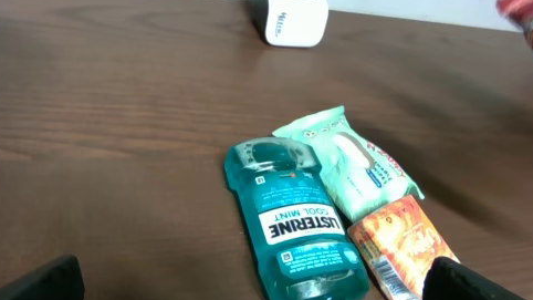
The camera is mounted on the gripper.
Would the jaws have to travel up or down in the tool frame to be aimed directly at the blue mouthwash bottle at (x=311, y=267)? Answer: down
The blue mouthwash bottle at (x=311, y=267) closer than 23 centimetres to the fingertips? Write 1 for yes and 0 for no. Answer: 1
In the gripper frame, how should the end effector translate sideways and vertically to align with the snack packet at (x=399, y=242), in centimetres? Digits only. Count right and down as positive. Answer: [9.9, 8.7]
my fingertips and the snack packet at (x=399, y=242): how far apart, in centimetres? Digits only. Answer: 17.6
